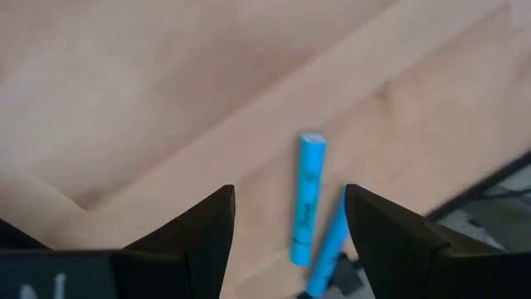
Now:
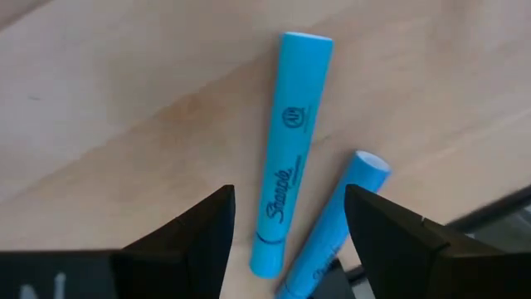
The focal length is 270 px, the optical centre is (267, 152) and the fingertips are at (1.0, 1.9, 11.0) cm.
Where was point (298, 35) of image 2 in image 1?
[308, 140]
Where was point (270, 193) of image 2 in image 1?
[302, 216]
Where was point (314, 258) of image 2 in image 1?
[330, 252]
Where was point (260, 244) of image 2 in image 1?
[296, 245]
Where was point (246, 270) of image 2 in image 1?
[288, 261]
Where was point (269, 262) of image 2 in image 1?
[303, 255]
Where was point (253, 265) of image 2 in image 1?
[293, 258]
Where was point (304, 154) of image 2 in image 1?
[317, 195]
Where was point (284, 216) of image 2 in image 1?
[309, 228]
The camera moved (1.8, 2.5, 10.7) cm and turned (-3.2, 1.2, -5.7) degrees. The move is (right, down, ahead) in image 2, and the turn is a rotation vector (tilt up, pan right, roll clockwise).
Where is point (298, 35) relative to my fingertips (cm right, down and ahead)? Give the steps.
In image 1: (308, 140)
Lens distortion: small
Corrected for the turn = (308, 140) rotated by (3.2, -1.2, 5.7) degrees = (304, 129)
Disparity in y = 129 - 35 = 94 px
Pixels from centre = 129 - 152 = -23 px
Depth = (focal length * move down - pixels from centre * move ahead) / disparity = (270 * 2.5 - (-23) * 10.7) / 94 = (675 - (-246.1)) / 94 = 921.1 / 94 = 9.8 cm
Right of the camera = (x - centre x) * depth / focal length = (298 - 267) * 9.8 / 270 = 1.1 cm
Down from the camera = (y - centre y) * depth / focal length = (35 - 152) * 9.8 / 270 = -4.2 cm
Offset = (right, down, depth) - fingertips = (1.1, -4.2, 9.8) - (1.0, 1.9, 11.0) = (0.1, -6.1, -1.2) cm
Between the fingers? no
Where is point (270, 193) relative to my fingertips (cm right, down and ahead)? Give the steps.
In image 1: (302, 216)
Lens distortion: small
Corrected for the turn = (302, 216) rotated by (3.2, -1.2, 5.7) degrees = (290, 203)
Disparity in x = 290 - 270 = 20 px
Pixels from centre = 290 - 267 = 23 px
Depth = (focal length * move right - pixels from centre * move ahead) / disparity = (270 * 1.8 - 23 * 10.7) / 20 = (486 - 246.1) / 20 = 239.9 / 20 = 12.0 cm
Right of the camera = (x - centre x) * depth / focal length = (270 - 267) * 12.0 / 270 = 0.1 cm
Down from the camera = (y - centre y) * depth / focal length = (193 - 152) * 12.0 / 270 = 1.8 cm
Offset = (right, down, depth) - fingertips = (0.1, 1.8, 12.0) - (1.0, 1.9, 11.0) = (-0.9, -0.1, 1.0) cm
Between the fingers? maybe
